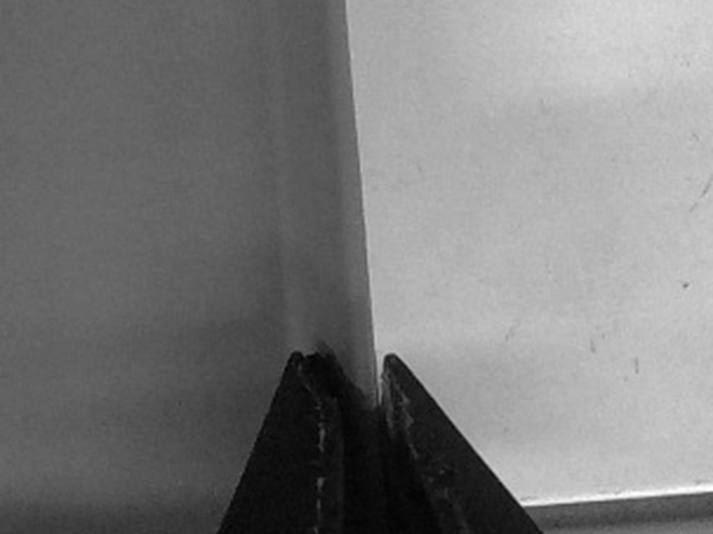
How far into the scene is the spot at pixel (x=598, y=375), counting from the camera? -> Looks like 5.9 inches.
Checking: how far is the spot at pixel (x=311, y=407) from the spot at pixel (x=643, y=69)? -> It comes to 4.1 inches.
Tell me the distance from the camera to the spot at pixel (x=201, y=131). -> Approximately 4.6 inches.
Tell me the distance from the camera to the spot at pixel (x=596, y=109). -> 6.4 inches, roughly.
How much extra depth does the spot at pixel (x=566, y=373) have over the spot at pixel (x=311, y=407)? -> Just about 2.4 inches.
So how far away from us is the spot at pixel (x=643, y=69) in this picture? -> Estimated at 6.5 inches.
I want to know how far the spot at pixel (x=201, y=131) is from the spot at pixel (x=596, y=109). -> Roughly 3.0 inches in a straight line.
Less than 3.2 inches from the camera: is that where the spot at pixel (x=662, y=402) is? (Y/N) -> N.
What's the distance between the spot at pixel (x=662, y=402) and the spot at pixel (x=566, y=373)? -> Close to 0.6 inches.
